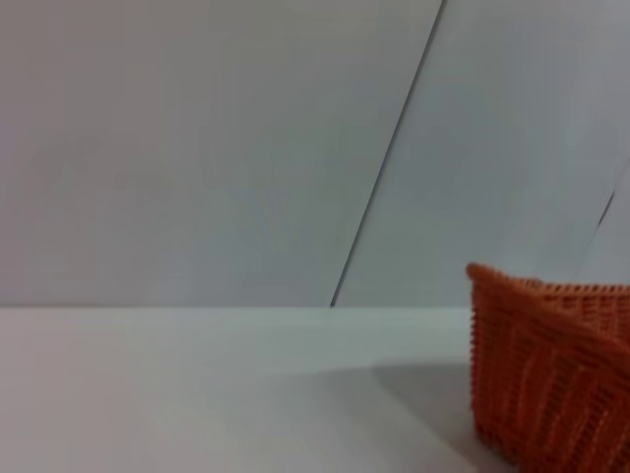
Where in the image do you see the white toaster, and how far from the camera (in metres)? I don't see any white toaster in this image.
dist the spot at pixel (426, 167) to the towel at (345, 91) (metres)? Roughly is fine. No towel in view, so I can't say.
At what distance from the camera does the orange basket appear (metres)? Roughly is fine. Approx. 0.31 m
